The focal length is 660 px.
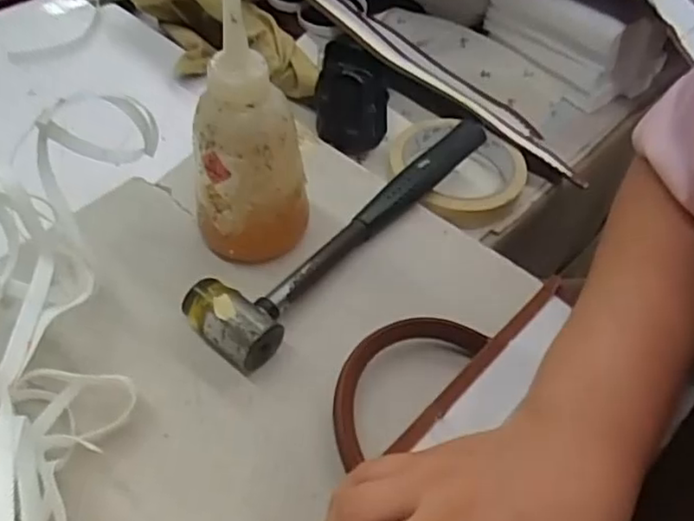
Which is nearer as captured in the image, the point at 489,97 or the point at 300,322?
the point at 300,322

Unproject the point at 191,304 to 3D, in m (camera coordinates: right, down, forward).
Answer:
(-0.084, 0.024, 0.357)

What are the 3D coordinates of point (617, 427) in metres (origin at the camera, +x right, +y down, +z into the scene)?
(0.112, 0.069, 0.273)

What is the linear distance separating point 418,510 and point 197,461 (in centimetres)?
11.7

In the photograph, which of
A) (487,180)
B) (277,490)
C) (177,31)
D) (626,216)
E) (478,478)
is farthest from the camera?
(177,31)

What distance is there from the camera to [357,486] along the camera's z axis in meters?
0.28

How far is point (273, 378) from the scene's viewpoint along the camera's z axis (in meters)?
0.35

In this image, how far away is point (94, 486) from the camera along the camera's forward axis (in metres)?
0.31

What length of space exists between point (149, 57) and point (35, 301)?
0.27 m

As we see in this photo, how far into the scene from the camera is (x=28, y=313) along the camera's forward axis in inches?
12.19

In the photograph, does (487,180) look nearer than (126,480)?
No

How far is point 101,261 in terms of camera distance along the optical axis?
39.0 centimetres

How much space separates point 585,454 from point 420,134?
0.931 ft

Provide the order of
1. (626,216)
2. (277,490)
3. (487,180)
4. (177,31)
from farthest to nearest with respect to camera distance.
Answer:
(177,31)
(487,180)
(626,216)
(277,490)

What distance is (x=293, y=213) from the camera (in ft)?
1.25

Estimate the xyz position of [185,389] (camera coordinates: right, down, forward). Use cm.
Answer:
(-8.4, 6.8, 34.4)

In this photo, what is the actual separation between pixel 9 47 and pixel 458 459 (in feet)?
1.51

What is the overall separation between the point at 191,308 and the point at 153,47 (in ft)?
0.89

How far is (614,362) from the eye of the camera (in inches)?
11.72

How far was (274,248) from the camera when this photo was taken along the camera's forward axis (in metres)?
0.39

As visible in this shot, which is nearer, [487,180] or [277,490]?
[277,490]

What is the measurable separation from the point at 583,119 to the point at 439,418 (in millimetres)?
313

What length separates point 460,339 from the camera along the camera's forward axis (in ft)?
1.16
